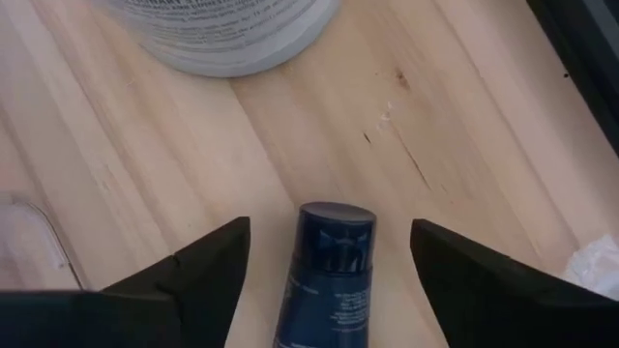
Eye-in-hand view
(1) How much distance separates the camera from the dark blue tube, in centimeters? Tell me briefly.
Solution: 10.5 centimetres, roughly.
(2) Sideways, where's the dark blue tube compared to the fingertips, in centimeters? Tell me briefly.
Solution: Best guess: 0.3 centimetres left.
